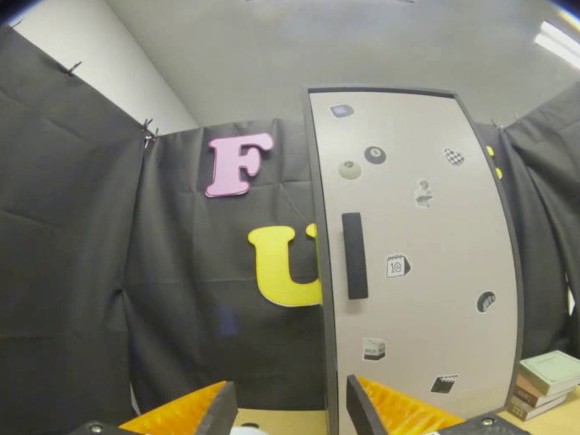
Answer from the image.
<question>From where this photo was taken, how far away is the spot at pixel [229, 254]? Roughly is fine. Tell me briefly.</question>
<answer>Depth: 30 in.</answer>
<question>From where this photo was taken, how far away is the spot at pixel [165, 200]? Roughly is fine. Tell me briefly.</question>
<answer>Depth: 32 in.</answer>
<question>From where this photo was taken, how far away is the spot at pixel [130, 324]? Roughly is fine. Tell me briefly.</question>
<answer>Depth: 28 in.</answer>
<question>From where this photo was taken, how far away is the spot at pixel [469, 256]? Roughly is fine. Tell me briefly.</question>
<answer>Depth: 15 in.</answer>
